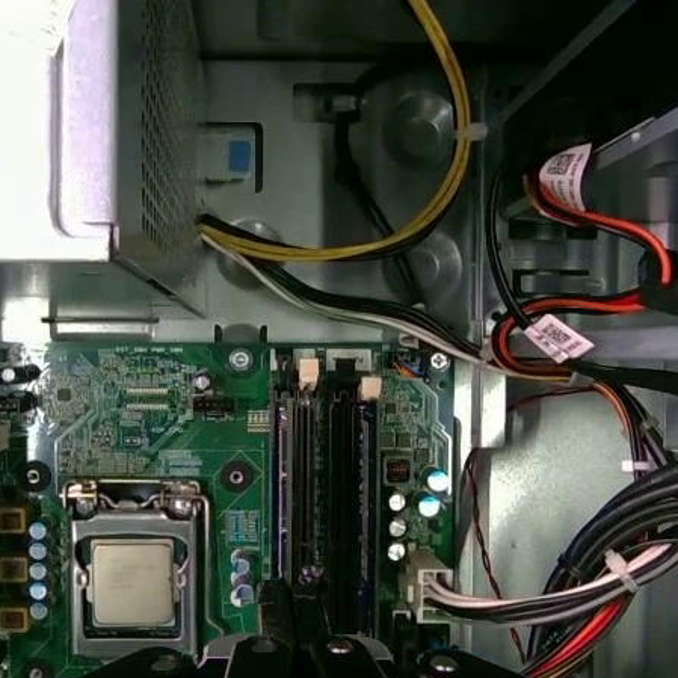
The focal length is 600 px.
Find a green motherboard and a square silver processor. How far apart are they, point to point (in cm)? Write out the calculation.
Green motherboard: at (18, 512), depth ≈ 21.5 cm
Square silver processor: at (132, 573), depth ≈ 21.7 cm
Gap across the image ≈ 4.6 cm
Depth gap = 21.7 - 21.5 = 0.2 cm
Straight-line distance = sqrt(gap across the image^2 + depth gap^2) = sqrt(4.6^2 + 0.2^2) = 4.6 cm
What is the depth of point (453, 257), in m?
0.229
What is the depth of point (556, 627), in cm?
17.6
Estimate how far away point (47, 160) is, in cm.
7.8
